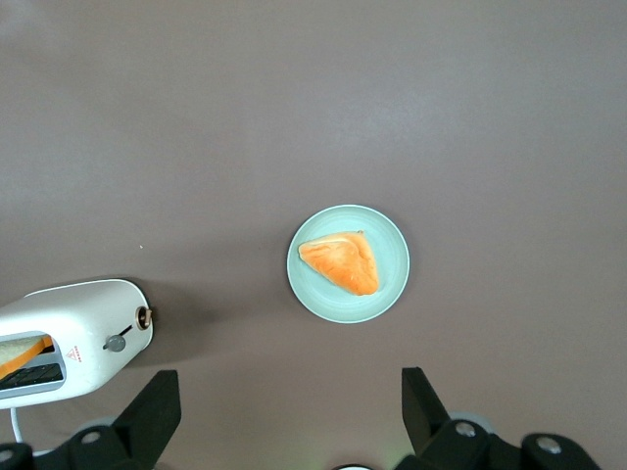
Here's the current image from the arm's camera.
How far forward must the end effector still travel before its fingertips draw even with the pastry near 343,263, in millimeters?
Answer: Around 436 mm.
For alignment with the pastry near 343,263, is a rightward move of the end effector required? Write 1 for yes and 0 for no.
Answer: 1
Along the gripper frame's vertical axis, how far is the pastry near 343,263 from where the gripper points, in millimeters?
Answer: Down 47 mm.
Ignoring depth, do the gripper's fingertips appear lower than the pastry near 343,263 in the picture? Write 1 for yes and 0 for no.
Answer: 1.
